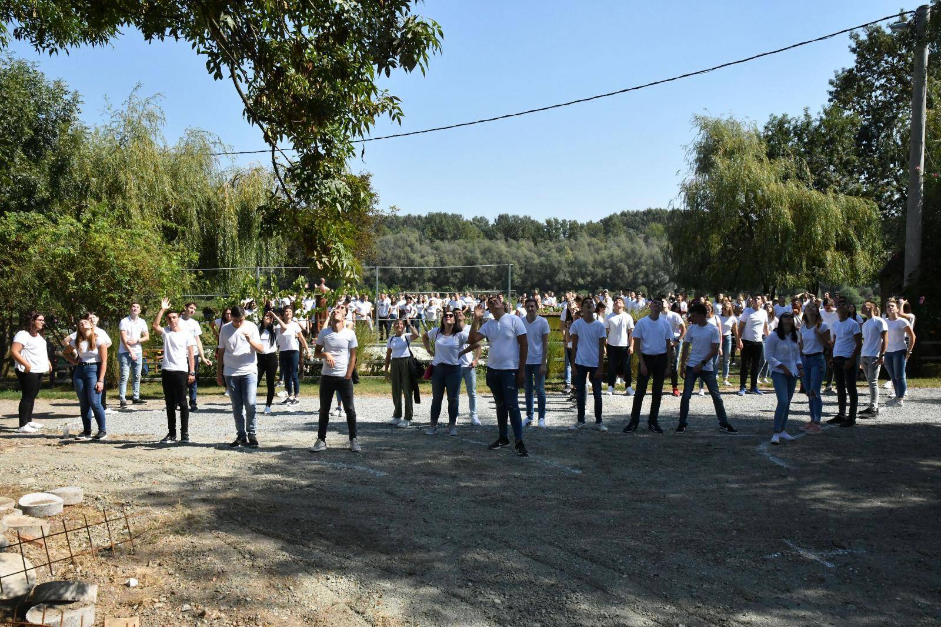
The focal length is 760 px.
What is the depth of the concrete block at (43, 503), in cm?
655.9
